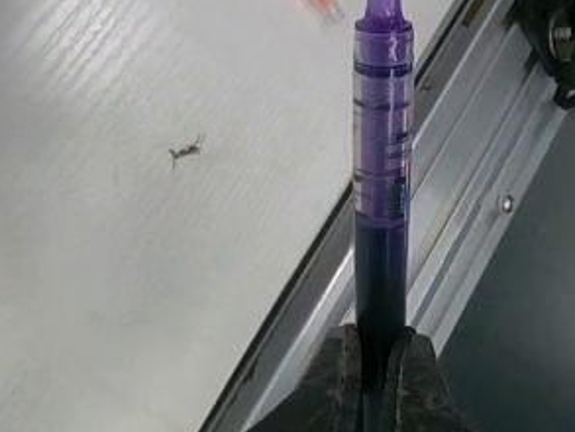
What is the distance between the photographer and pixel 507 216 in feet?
1.35

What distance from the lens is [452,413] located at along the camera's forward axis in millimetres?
96

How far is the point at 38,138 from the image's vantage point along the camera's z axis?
25.6 cm

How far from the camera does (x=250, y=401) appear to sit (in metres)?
0.32

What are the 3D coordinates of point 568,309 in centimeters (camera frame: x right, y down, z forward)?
(17.9, 5.9, 46.8)

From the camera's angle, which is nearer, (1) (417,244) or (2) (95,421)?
(2) (95,421)

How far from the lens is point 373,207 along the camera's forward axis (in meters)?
0.13

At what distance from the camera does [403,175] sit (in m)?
0.13

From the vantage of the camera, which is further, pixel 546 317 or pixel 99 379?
pixel 546 317

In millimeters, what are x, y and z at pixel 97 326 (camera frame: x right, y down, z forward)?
(-64, 39, 276)

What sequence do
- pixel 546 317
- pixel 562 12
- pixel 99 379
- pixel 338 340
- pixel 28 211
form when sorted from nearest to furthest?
pixel 338 340 < pixel 28 211 < pixel 99 379 < pixel 562 12 < pixel 546 317

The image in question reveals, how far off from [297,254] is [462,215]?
0.354ft

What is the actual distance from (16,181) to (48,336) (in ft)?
0.17

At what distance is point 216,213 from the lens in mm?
300

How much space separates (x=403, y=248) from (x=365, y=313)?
0.01 metres

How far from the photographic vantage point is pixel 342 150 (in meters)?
0.34

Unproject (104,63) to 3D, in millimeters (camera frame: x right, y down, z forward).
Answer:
(-58, -49, 267)

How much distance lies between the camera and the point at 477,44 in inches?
15.08

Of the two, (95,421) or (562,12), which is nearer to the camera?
(95,421)

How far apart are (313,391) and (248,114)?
0.21 m

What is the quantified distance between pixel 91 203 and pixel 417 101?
167 millimetres

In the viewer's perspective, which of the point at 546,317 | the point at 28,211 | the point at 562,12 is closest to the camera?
the point at 28,211
